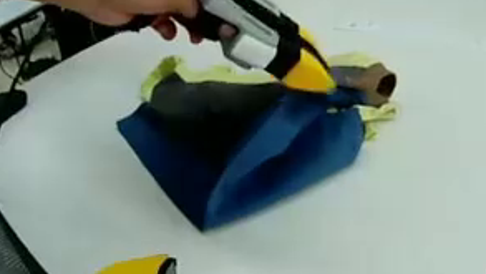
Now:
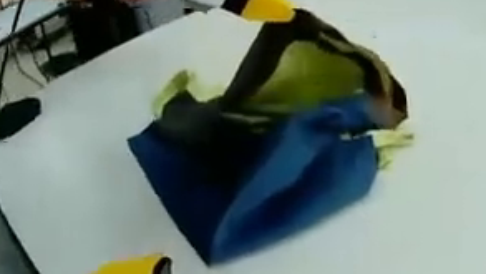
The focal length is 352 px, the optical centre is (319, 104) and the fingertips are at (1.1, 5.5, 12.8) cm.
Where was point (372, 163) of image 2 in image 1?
[358, 134]
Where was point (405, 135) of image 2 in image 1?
[389, 110]
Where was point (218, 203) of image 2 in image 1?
[209, 175]
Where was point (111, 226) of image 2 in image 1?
[104, 205]
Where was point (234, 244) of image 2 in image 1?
[227, 210]
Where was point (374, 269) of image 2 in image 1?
[365, 232]
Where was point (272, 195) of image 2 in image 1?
[263, 162]
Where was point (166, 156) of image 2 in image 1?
[156, 136]
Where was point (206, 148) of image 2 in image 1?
[196, 125]
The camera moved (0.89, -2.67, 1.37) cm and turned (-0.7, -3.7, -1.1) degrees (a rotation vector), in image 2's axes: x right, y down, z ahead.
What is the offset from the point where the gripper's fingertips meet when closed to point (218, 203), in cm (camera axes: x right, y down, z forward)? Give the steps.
Same point in image 1: (209, 175)
Lens distortion: too large to triangulate
Depth by eye ≈ 25.4 cm
Right of the camera ≈ -7.7 cm
Down from the camera ≈ 7.6 cm
From the fingertips = (right, down, depth) - fingertips = (-7.7, 7.6, 25.4) - (1.1, 5.5, 12.8) = (-8.8, 2.1, 12.6) cm
Between the fingers? no
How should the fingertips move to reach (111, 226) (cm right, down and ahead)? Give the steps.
Same point in image 1: (104, 205)
Lens distortion: too large to triangulate
Depth by eye ≈ 25.7 cm
Right of the camera ≈ -18.2 cm
Down from the camera ≈ 10.8 cm
From the fingertips = (right, down, depth) - fingertips = (-18.2, 10.8, 25.7) - (1.1, 5.5, 12.8) = (-19.3, 5.3, 12.9) cm
Between the fingers? no
